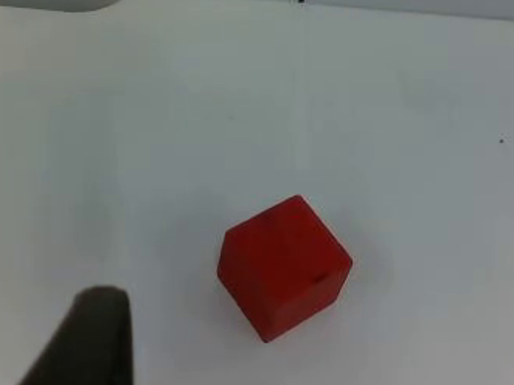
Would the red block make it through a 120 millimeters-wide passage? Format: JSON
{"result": true}
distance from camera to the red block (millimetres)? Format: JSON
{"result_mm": 498}
